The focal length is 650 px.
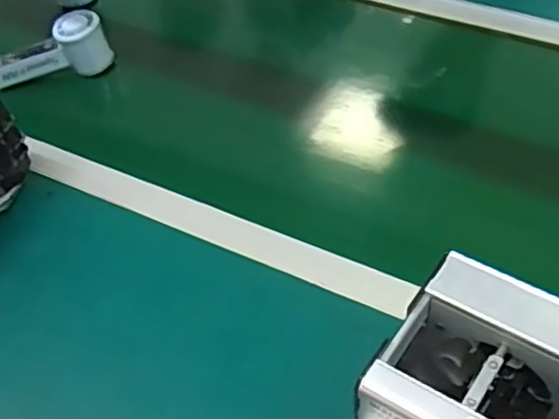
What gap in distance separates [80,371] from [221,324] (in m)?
0.132

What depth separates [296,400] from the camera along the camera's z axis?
0.518 meters

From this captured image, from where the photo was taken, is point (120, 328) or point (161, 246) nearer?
point (120, 328)

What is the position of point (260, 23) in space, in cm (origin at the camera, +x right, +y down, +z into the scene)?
(-3.2, -31.0, 117.4)

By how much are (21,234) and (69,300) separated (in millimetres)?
115

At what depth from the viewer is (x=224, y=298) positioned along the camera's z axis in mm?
607

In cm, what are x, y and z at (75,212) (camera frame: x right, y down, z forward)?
(-21.6, 0.6, 70.7)

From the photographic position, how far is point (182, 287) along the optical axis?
24.50 inches

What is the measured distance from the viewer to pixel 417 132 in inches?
54.69

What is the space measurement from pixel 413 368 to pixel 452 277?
0.088 metres

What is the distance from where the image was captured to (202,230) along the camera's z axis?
686mm

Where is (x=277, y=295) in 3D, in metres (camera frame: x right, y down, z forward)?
(-0.002, 0.081, 0.598)

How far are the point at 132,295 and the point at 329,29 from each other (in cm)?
62.6

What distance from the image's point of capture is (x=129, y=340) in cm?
58.9

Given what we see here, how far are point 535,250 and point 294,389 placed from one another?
74.6cm

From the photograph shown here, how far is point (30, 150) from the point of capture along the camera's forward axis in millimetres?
731

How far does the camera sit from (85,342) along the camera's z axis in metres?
0.592

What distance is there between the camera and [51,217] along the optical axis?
70.3 cm

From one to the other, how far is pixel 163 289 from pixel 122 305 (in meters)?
0.041
